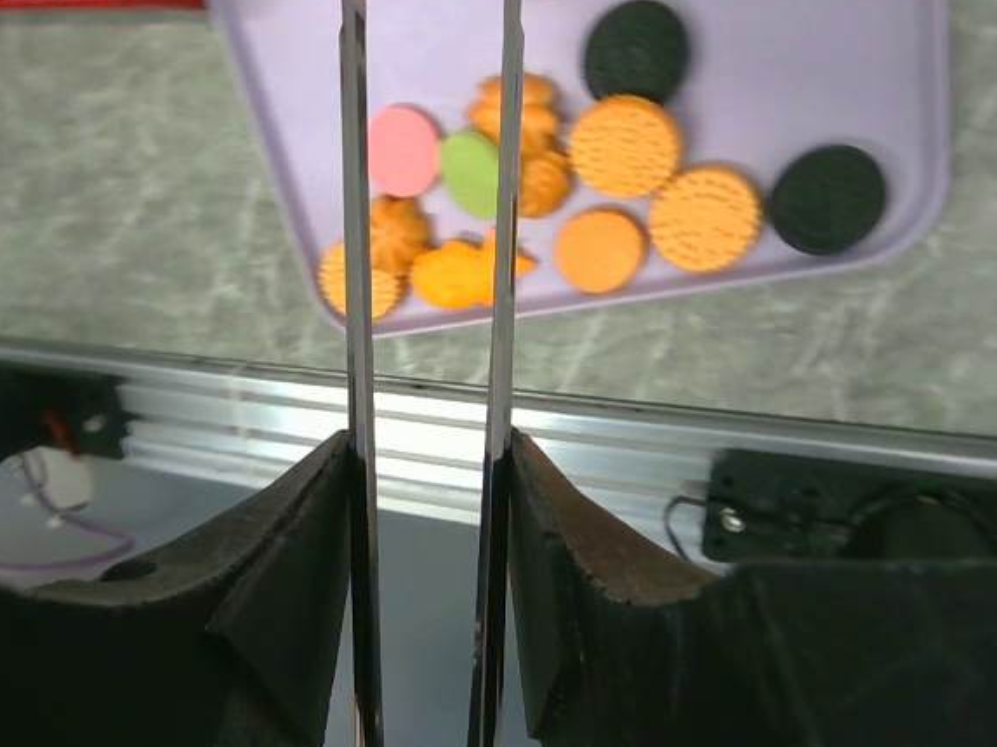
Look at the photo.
Q: Would pulling the green cookie at x=469, y=155 toward the orange flower cookie at x=624, y=143 mean dragging it to the left in the image?
1: no 2: yes
A: 1
Q: Would 'it's to the left of the green cookie at x=469, y=155' be a correct hint for locating the orange flower cookie at x=624, y=143 in this photo?
1: no 2: yes
A: 1
